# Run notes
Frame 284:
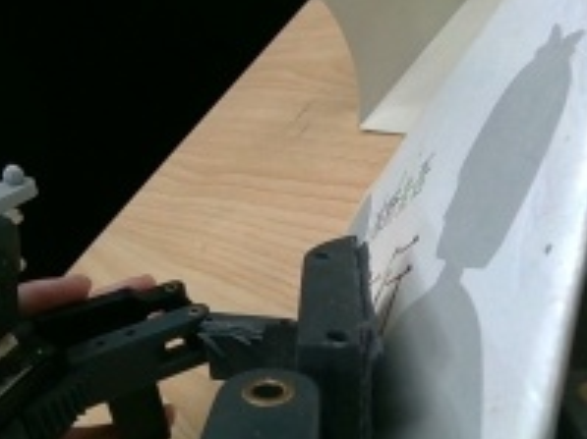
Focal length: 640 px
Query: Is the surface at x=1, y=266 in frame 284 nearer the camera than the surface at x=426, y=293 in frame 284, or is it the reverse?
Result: Looks like the surface at x=426, y=293 in frame 284.
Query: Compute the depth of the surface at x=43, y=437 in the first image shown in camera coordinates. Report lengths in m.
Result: 0.195m, roughly.
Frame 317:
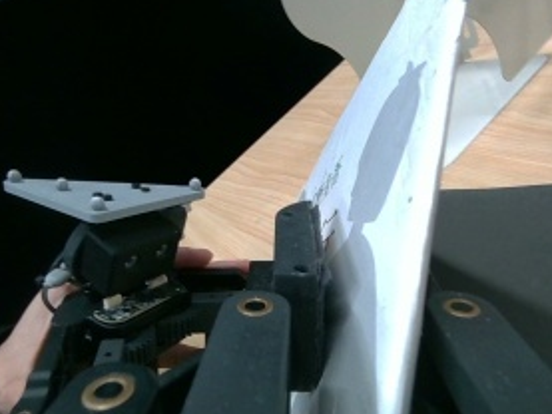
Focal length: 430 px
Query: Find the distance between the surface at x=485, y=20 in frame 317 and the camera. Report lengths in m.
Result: It's 0.265m away.
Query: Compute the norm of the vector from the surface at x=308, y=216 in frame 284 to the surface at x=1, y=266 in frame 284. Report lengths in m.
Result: roughly 0.180m
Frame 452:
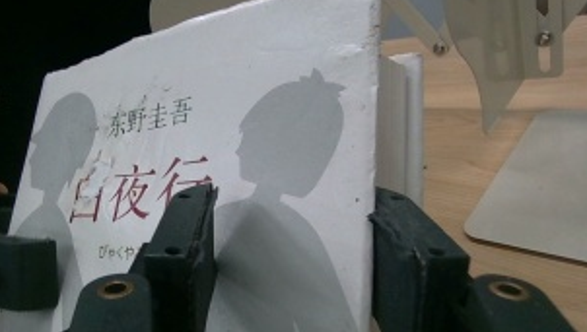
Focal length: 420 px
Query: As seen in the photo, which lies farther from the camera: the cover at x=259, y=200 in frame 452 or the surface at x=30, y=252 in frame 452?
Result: The surface at x=30, y=252 in frame 452, by depth.
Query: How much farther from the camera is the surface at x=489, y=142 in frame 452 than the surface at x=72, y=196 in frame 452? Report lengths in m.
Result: 0.132m behind.
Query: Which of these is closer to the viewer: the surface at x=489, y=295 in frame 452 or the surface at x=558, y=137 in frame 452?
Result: Should be the surface at x=489, y=295 in frame 452.
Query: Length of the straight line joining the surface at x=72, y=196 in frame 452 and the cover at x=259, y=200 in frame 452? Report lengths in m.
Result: 0.106m or so.
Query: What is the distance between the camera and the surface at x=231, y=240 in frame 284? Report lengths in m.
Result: It's 0.386m away.
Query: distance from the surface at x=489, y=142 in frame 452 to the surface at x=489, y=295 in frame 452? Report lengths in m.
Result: roughly 0.254m
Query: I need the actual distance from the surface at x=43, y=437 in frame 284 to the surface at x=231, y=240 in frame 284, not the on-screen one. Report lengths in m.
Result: I get 0.202m.
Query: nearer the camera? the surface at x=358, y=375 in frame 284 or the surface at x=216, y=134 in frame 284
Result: The surface at x=358, y=375 in frame 284 is the nearer one.
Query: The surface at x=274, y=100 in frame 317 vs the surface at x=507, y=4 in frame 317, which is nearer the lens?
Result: The surface at x=507, y=4 in frame 317, I think.
